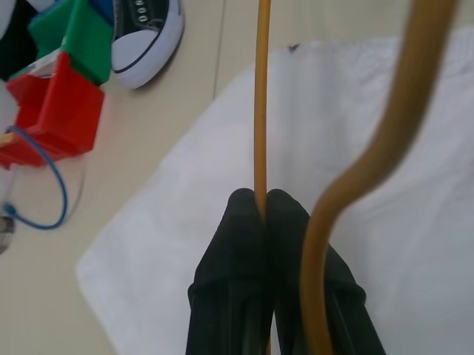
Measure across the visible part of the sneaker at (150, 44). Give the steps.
True span ≈ 7.9 cm
Edges: (112, 44), (177, 44)
Apparent span = 177 - 112 = 65 px
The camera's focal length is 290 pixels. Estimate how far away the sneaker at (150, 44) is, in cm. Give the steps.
Depth = focal length * true span / apparent span = 290 * 7.9 / 65 = 35.2 cm
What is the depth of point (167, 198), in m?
0.279
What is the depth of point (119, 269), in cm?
28.2
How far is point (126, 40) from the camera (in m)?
0.353
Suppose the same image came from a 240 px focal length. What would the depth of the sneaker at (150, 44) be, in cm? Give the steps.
Depth = focal length * true span / apparent span = 240 * 7.9 / 65 = 29.2 cm
